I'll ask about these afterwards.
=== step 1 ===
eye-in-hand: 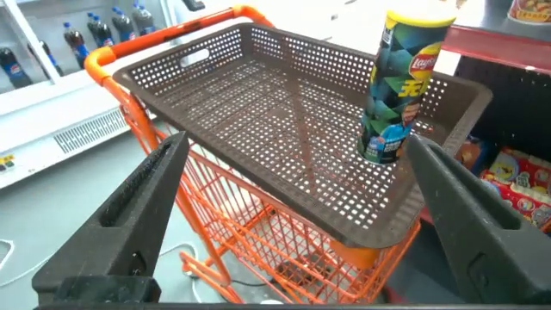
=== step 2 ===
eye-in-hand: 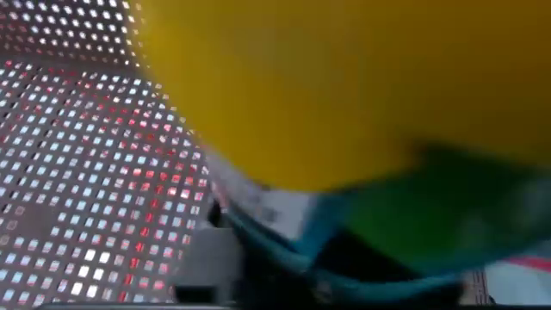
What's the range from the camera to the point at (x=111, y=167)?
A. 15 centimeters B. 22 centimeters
B.
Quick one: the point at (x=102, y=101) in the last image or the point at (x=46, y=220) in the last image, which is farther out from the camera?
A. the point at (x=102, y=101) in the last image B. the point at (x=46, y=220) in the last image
A.
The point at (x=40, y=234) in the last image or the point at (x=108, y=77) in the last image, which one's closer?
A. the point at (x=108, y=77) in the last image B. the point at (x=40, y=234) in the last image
B.
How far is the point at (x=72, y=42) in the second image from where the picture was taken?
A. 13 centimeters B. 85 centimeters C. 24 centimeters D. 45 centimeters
C.
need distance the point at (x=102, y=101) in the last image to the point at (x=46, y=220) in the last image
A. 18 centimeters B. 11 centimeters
B.
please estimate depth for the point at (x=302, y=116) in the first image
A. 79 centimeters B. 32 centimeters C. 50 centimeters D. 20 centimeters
C.
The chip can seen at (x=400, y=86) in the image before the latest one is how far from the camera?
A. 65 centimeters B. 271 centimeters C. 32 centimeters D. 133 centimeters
C.
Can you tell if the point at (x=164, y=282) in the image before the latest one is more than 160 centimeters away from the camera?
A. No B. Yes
A.
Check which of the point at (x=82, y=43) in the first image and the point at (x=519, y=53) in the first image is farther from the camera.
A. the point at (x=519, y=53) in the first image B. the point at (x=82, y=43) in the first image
B.
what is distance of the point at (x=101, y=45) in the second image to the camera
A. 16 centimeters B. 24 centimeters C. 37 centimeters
B.
